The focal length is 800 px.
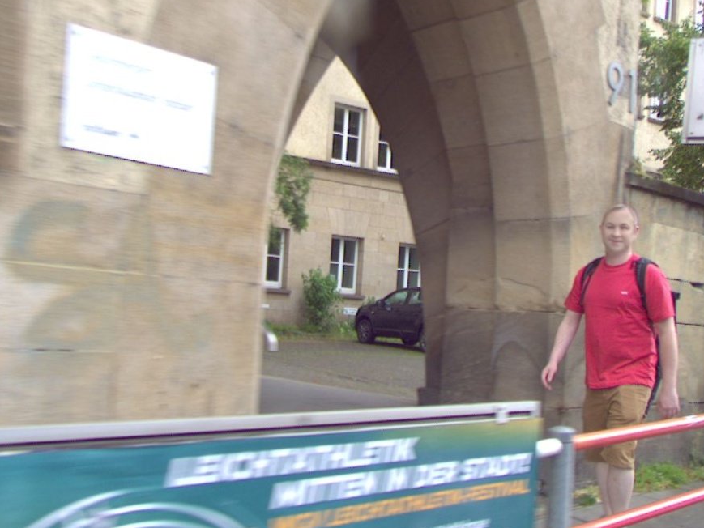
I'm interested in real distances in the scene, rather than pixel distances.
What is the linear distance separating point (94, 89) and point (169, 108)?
34cm

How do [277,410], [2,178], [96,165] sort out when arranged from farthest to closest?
[277,410] → [96,165] → [2,178]

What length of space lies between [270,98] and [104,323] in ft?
4.15

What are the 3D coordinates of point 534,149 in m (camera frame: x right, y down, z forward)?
(1.20, -0.73, 5.49)

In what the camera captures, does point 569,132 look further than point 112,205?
Yes

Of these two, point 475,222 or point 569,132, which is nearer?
point 569,132

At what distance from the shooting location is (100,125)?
308cm

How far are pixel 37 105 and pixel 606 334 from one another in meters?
2.99

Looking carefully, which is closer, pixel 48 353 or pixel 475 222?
pixel 48 353

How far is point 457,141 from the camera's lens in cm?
614

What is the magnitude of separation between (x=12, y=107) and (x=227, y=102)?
961 millimetres

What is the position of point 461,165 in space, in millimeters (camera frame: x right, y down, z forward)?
(816, -709, 6184)

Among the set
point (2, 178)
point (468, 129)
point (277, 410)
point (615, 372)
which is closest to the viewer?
point (2, 178)

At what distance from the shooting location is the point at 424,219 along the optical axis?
666 centimetres

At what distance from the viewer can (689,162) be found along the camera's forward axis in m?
19.7

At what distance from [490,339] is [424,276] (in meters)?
0.90

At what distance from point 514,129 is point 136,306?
325cm

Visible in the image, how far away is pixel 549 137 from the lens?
5.40m

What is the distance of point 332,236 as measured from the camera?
79.6 feet

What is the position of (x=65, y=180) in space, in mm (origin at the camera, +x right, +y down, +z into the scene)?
(-1086, -305, 2995)

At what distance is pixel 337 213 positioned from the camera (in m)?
24.4

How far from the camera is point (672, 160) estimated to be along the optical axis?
1967 centimetres

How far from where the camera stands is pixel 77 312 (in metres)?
3.01
